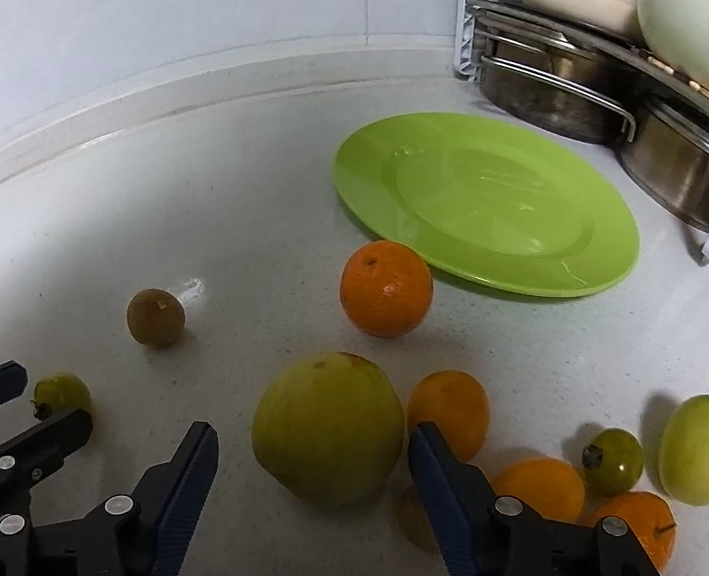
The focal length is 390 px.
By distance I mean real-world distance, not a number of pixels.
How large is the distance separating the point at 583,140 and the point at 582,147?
1.5 cm

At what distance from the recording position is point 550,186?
0.276 metres

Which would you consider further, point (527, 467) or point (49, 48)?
point (49, 48)

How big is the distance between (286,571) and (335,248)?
16.7cm

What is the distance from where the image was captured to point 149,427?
0.475 ft

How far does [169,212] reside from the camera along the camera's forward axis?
0.254 meters

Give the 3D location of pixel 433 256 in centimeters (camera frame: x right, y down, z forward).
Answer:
(4.0, -1.6, 19.4)

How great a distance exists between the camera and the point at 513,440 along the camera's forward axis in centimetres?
14.5

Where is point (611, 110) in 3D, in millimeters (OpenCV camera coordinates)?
(283, -197, 327)

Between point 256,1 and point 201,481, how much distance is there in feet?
1.543

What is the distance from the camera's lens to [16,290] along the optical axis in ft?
0.662

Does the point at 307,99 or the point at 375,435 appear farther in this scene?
the point at 307,99

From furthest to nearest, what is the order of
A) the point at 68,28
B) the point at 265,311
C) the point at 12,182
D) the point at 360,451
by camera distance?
the point at 12,182 → the point at 68,28 → the point at 265,311 → the point at 360,451

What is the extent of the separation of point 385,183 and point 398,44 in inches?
12.45

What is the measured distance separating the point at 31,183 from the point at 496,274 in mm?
463

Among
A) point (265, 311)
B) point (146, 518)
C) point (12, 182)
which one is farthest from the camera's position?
point (12, 182)

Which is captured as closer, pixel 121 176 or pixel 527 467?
pixel 527 467

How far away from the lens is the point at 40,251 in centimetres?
23.1

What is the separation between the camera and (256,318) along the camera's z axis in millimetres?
188

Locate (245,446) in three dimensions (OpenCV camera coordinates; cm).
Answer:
(-4.3, 6.3, 14.2)

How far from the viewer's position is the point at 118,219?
25.1cm

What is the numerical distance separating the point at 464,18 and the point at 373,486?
524 millimetres

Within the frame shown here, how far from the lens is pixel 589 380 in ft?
0.538
